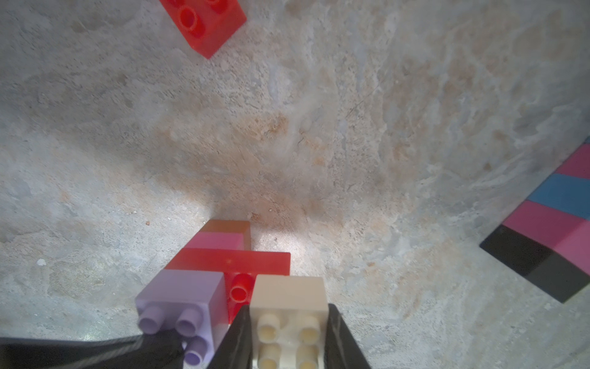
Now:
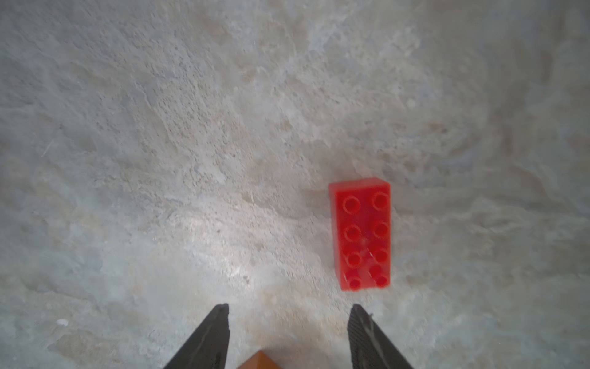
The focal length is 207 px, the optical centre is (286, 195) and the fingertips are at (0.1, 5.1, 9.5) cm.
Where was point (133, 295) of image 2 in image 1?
[66, 204]
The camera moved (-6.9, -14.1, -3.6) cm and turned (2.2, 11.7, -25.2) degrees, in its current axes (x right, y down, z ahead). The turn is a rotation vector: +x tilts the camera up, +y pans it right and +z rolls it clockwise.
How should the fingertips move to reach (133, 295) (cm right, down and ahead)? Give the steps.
Match in image 1: (66, 204)
Lens distortion: small
Corrected for the turn = (66, 204) rotated by (-2.2, -11.7, 25.2) degrees = (-24, 83)
Disparity in y = 83 - 295 = -212 px
Pixels from centre = 83 - 195 = -112 px
Depth = (focal length * move down - pixels from centre * move ahead) / disparity = (207 * (-14.1) - (-112) * (-3.6)) / (-212) = (-2918.7 - 403.2) / (-212) = -3321.9 / (-212) = 15.7 cm
Right of the camera ~ -11.5 cm
Down from the camera ~ 7.0 cm
From the fingertips = (right, down, depth) - fingertips = (-11.5, 7.0, 15.7) - (0.1, 5.1, 9.5) = (-11.6, 1.9, 6.2) cm
Between the fingers? no
